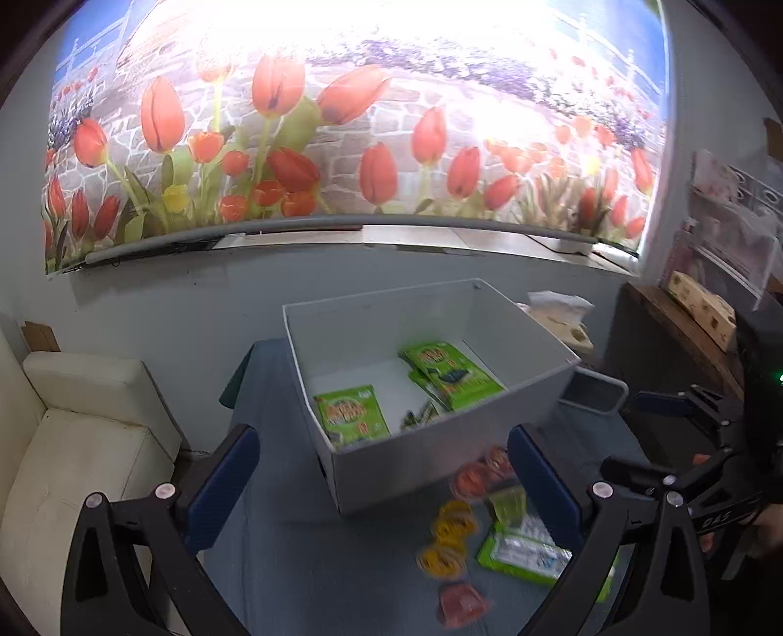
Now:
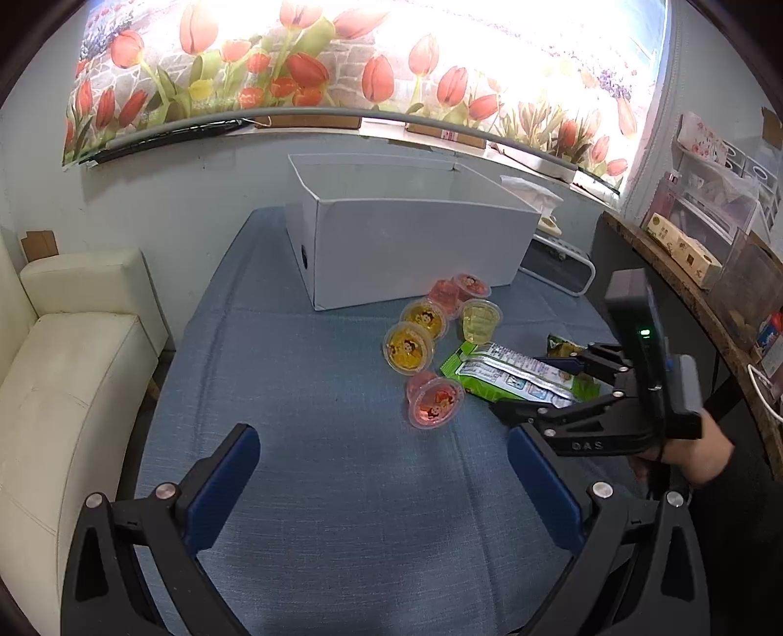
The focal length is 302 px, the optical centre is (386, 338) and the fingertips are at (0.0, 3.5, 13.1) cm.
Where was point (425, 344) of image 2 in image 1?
[457, 562]
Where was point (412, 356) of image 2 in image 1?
[446, 568]
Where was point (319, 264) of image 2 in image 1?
[338, 490]
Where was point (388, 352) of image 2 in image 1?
[421, 564]
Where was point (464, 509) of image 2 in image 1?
out of view
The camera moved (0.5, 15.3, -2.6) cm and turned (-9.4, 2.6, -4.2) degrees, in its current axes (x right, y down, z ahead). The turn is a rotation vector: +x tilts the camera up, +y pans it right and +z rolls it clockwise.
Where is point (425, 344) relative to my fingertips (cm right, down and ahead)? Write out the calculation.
Same point in image 1: (457, 562)
Lens distortion: too large to triangulate
Depth by eye ≈ 25.3 cm
Right of the camera = (x - centre x) × depth / focal length = (425 - 386) × 25.3 / 302 = 3.3 cm
Down from the camera = (y - centre y) × depth / focal length = (344 - 338) × 25.3 / 302 = 0.5 cm
Offset = (right, down, depth) - fingertips = (3.3, 0.5, 25.3) - (0.0, 3.5, 13.1) = (3.3, -3.0, 12.2) cm
Between the fingers? no
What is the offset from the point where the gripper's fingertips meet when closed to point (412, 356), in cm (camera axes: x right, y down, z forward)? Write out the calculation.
Same point in image 1: (446, 568)
Lens distortion: too large to triangulate
Depth by eye ≈ 26.1 cm
Right of the camera = (x - centre x) × depth / focal length = (412 - 386) × 26.1 / 302 = 2.2 cm
Down from the camera = (y - centre y) × depth / focal length = (356 - 338) × 26.1 / 302 = 1.6 cm
Offset = (right, down, depth) - fingertips = (2.2, 1.6, 26.1) - (0.0, 3.5, 13.1) = (2.2, -1.9, 13.0) cm
Between the fingers? no
